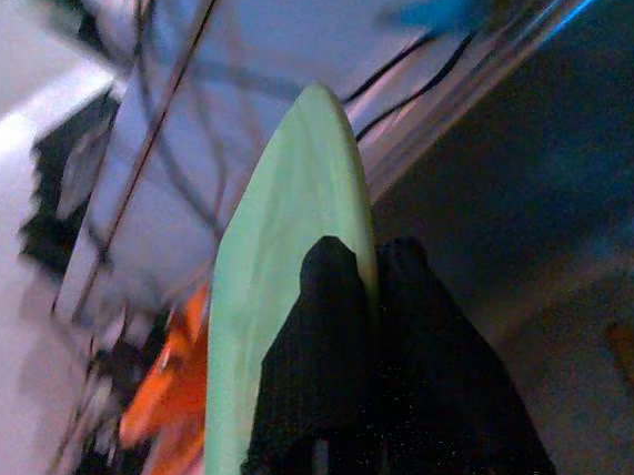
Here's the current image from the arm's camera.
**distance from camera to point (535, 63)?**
28.4 centimeters.

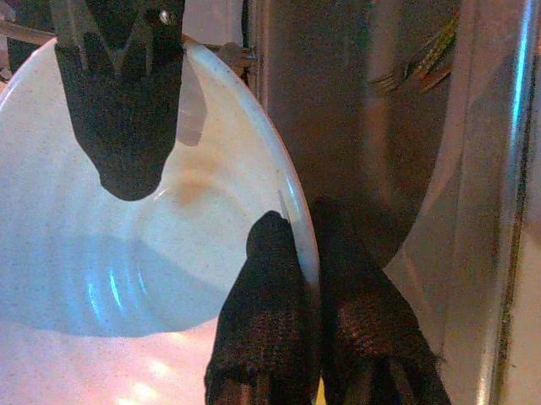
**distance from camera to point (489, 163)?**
11.1 centimeters.

